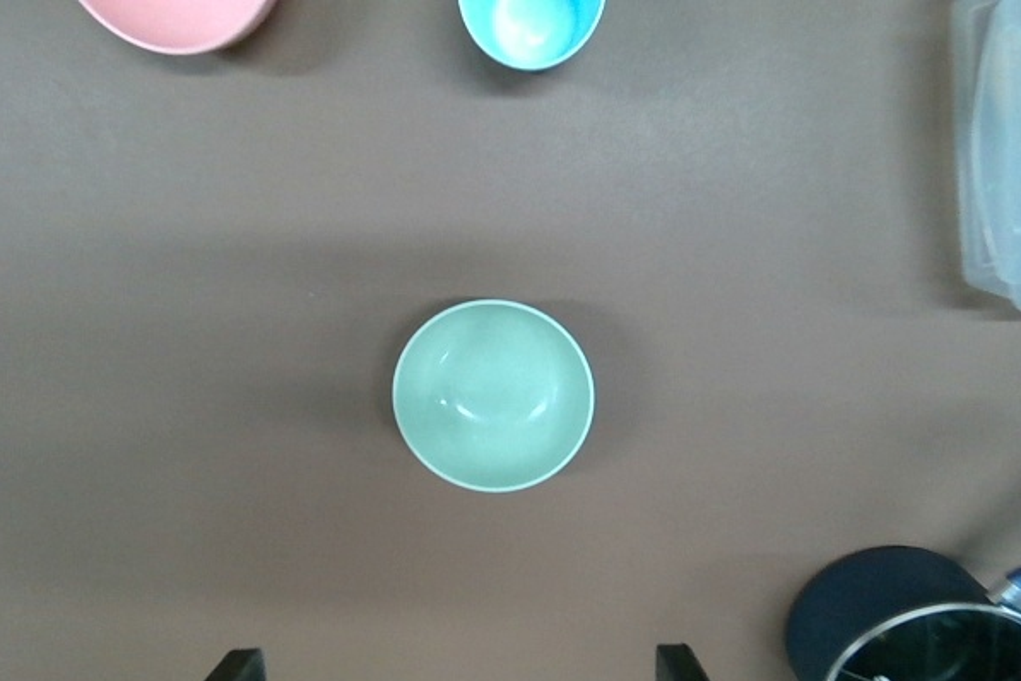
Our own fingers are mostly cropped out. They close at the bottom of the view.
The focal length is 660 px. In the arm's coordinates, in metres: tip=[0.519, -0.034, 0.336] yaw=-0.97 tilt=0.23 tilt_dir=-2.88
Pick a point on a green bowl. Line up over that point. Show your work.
Green bowl: pixel (493, 384)
Where the gripper would land: (521, 347)
Gap right in the picture ≈ -0.021 m
Gap up in the picture ≈ -0.029 m
Picture right, in the arm's axes = (cos(yaw), sin(yaw)) = (cos(-0.97), sin(-0.97)) = (0.565, -0.825)
Picture up, in the arm's axes = (-sin(yaw), cos(yaw)) = (0.825, 0.565)
Move = gap right × picture right + gap up × picture up = -0.021 × (0.565, -0.825) + (-0.029) × (0.825, 0.565) = (-0.036, 0.001) m
New position = tip + move = (0.519, -0.034) + (-0.036, 0.001) = (0.483, -0.033) m
Distance to move = √((-0.036)² + 0.001²) = 0.036 m
Already lined up (within 0.02 m)? 0.036 ≥ 0.02, so no
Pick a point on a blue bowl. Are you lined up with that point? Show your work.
Blue bowl: pixel (531, 35)
Where the gripper would land: (521, 347)
Gap right in the picture ≈ 0.007 m
Gap up in the picture ≈ 0.201 m
Picture right, in the arm's axes = (cos(yaw), sin(yaw)) = (cos(-0.97), sin(-0.97)) = (0.565, -0.825)
Picture up, in the arm's axes = (-sin(yaw), cos(yaw)) = (0.825, 0.565)
Move = gap right × picture right + gap up × picture up = 0.007 × (0.565, -0.825) + 0.201 × (0.825, 0.565) = (0.170, 0.108) m
New position = tip + move = (0.519, -0.034) + (0.170, 0.108) = (0.689, 0.074) m
Distance to move = √(0.170² + 0.108²) = 0.201 m
Lined up (within 0.02 m)? 0.201 ≥ 0.02, so no
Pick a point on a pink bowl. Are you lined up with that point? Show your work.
Pink bowl: pixel (170, 26)
Where the gripper would land: (521, 347)
Gap right in the picture ≈ -0.218 m
Gap up in the picture ≈ 0.209 m
Picture right, in the arm's axes = (cos(yaw), sin(yaw)) = (cos(-0.97), sin(-0.97)) = (0.565, -0.825)
Picture up, in the arm's axes = (-sin(yaw), cos(yaw)) = (0.825, 0.565)
Move = gap right × picture right + gap up × picture up = -0.218 × (0.565, -0.825) + 0.209 × (0.825, 0.565) = (0.049, 0.298) m
New position = tip + move = (0.519, -0.034) + (0.049, 0.298) = (0.568, 0.264) m
Distance to move = √(0.049² + 0.298²) = 0.302 m
Lined up (within 0.02 m)? 0.302 ≥ 0.02, so no
